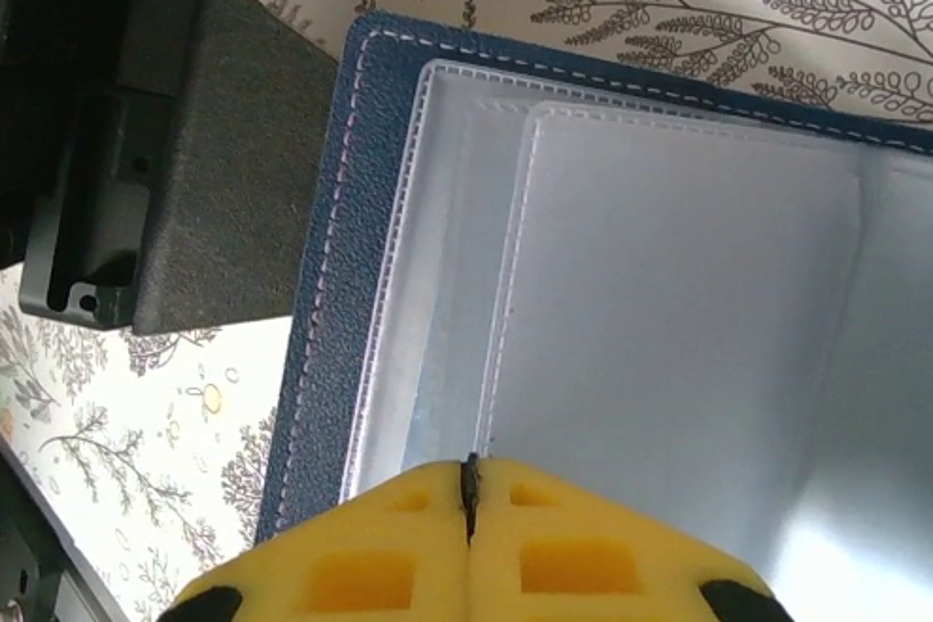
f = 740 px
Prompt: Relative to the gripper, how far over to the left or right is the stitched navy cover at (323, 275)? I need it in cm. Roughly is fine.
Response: 2 left

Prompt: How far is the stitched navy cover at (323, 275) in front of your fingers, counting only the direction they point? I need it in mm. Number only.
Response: 31

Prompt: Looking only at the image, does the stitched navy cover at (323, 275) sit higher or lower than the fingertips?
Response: higher

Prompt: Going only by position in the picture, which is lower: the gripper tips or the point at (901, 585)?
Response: the point at (901, 585)

